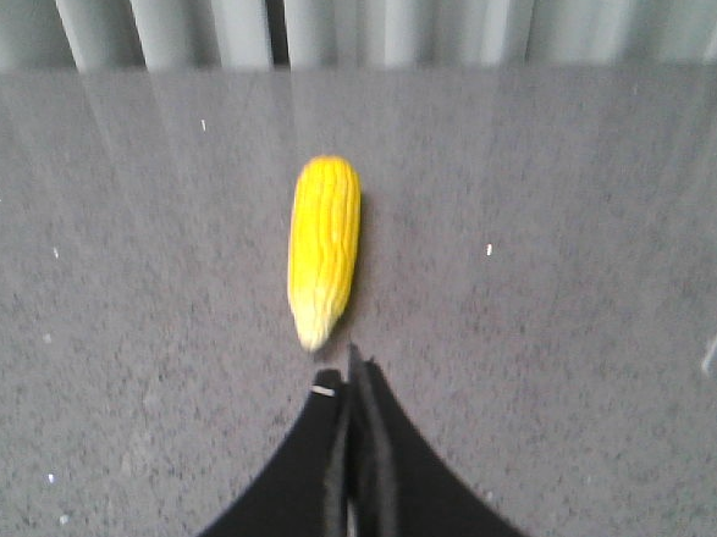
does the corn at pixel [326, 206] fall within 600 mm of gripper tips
yes
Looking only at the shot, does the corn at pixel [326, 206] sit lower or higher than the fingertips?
higher
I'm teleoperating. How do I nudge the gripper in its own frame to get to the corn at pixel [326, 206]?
15 mm to the left / 53 mm down / 317 mm forward
